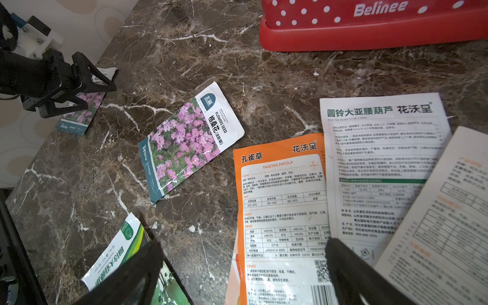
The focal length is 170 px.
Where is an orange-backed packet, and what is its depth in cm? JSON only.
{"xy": [280, 169], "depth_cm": 19.5}
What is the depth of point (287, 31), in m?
0.22
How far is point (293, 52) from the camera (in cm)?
25.2
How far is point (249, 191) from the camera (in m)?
0.20
